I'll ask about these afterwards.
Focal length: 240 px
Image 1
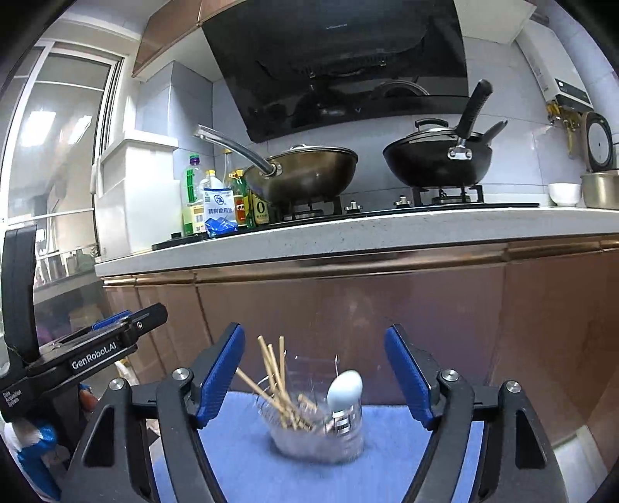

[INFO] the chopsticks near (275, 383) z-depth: 30.8 centimetres
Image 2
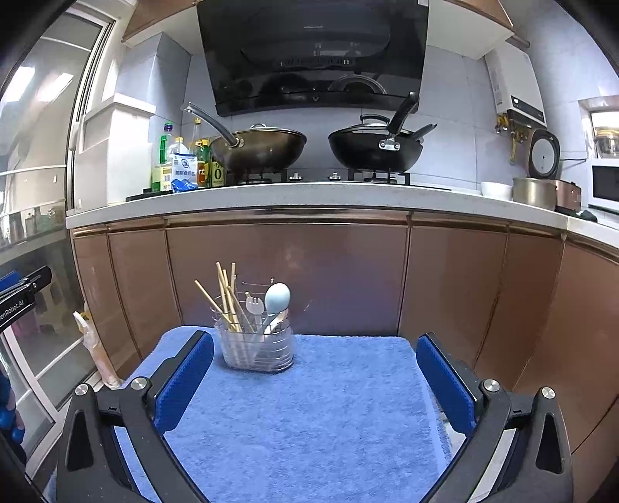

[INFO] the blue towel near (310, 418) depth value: 31.0 centimetres
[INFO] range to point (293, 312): 53.0 centimetres
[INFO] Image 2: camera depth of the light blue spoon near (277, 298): 36.4 centimetres
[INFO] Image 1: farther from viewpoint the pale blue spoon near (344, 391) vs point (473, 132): point (473, 132)
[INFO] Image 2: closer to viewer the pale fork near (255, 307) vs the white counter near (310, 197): the pale fork
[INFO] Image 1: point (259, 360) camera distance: 42.9 centimetres
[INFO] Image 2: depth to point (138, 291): 54.5 centimetres
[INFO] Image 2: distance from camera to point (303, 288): 51.1 centimetres
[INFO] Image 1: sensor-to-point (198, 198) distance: 62.9 centimetres
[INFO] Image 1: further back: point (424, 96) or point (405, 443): point (424, 96)
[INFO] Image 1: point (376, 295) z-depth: 33.9 centimetres
